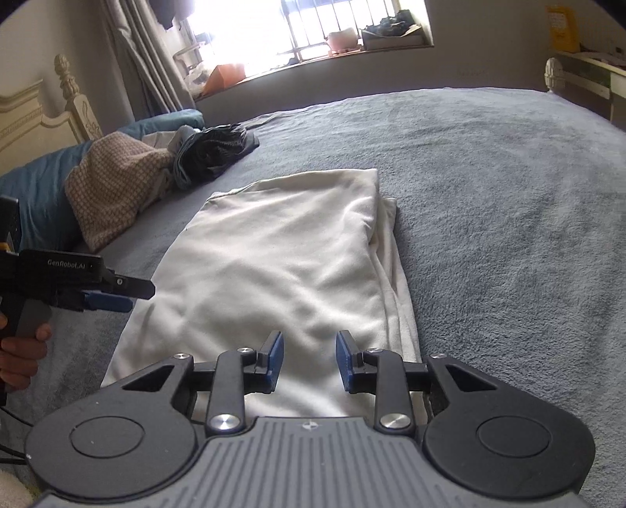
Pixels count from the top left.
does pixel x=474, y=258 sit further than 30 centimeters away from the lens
no
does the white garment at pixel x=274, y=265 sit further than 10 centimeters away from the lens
yes
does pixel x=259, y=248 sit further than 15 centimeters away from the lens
yes
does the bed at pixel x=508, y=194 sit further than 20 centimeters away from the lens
yes
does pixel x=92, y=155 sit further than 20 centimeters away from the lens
yes
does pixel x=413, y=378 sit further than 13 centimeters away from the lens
no
